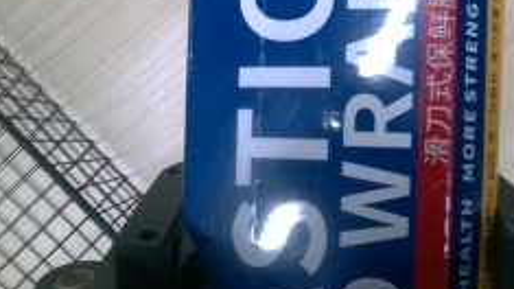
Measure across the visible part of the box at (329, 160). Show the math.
Physical size ≈ 5.1 cm
Edges: (187, 155), (495, 166)
Size in pixels = sqrt((495 - 187)^2 + (166 - 155)^2) = 308 px
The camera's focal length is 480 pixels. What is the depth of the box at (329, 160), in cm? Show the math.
Distance from the camera = focal length * physical size / size in pixels = 480 * 5.1 / 308 = 7.9 cm
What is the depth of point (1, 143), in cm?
25.4
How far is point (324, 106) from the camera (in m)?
0.076
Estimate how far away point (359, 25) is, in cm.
7.5
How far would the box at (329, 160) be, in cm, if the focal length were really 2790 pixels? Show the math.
Distance from the camera = focal length * physical size / size in pixels = 2790 * 5.1 / 308 = 46.2 cm
